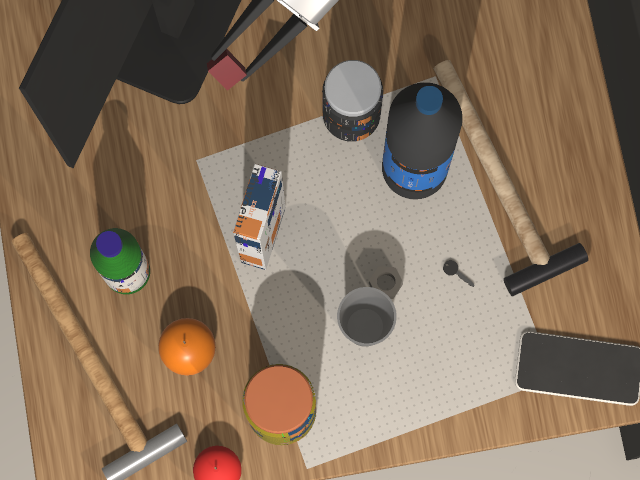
Input: depth of the jar at (280, 404)
Give it in feet. A rough figure will do. Say it as you would aloud.
Output: six feet
Input: Does the cup measure wider than 0.34 feet across? Return a boolean.
Output: false
Input: Determine whether the jar at (280, 404) is narrower than 0.1 feet. Return a boolean.
Output: false
